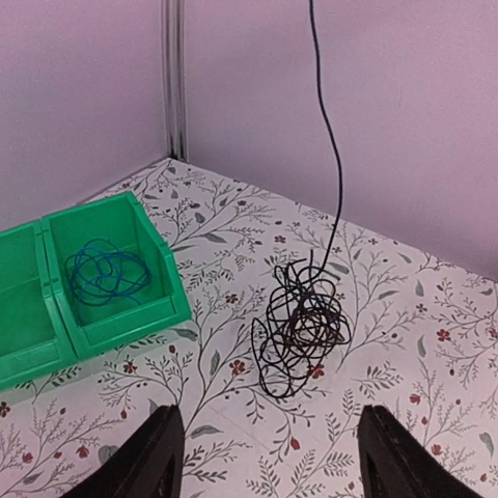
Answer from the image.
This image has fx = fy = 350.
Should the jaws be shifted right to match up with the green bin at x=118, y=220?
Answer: no
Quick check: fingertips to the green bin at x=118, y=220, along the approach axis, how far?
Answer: 0.324 m
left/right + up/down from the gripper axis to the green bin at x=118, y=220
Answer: 0.191 m left; 0.064 m down
